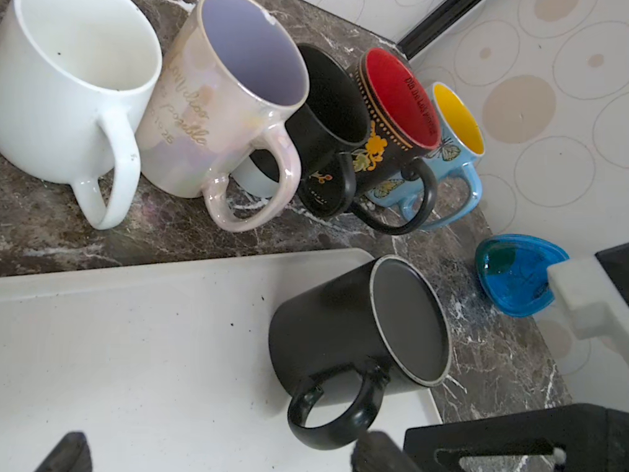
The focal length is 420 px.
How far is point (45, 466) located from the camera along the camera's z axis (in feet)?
0.236

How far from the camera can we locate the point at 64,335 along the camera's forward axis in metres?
0.212

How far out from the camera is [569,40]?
2.384 ft

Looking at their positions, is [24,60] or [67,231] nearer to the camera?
[24,60]

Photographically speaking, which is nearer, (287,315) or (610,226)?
(287,315)

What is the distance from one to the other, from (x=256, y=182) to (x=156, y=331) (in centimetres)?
15.3

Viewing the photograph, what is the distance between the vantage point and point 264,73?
0.293m

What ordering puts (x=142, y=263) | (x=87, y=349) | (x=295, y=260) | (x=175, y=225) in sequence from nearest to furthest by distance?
(x=87, y=349) → (x=142, y=263) → (x=175, y=225) → (x=295, y=260)

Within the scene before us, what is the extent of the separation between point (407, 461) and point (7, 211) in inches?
9.53

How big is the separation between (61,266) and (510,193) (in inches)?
28.88

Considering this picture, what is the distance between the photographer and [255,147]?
0.889ft

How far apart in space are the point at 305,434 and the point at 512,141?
665 mm

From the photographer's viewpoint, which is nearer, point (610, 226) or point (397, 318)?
point (397, 318)

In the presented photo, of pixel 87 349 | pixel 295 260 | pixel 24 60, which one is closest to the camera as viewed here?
pixel 24 60

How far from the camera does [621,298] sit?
22.1 centimetres

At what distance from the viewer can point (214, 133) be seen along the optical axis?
25.1cm

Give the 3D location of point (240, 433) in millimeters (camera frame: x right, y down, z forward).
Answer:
(-51, 121, 273)

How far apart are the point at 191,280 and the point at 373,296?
4.84 inches

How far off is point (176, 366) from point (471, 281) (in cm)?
45.5

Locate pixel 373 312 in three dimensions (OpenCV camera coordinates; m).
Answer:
(0.032, 0.042, 0.264)

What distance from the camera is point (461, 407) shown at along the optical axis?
0.476 m

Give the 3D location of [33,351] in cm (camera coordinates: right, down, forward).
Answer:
(-14.9, 5.8, 19.7)

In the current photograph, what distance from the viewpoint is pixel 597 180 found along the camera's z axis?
2.346ft
